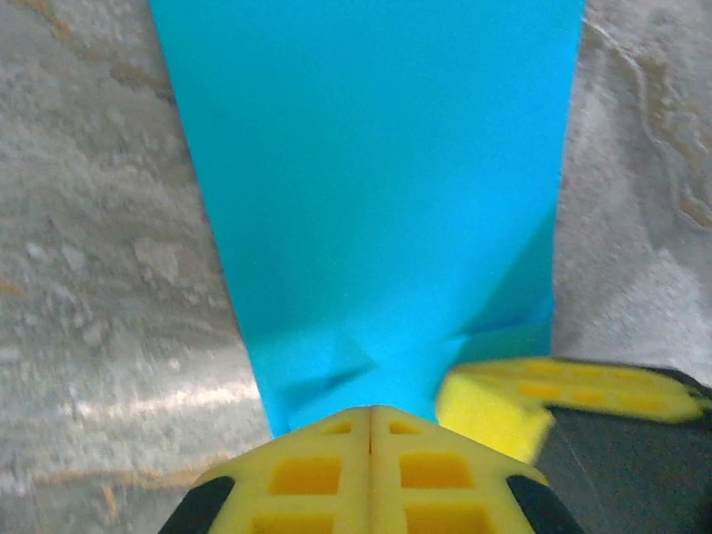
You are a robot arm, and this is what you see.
Depth to the teal paper at (376,139), please. Report lengths in millimeters. Leave out the unit.
=> 103
Lateral offset, tool tip to the teal paper at (376,139), in millimeters? Leave out the unit. Count left as positive.
=> -2
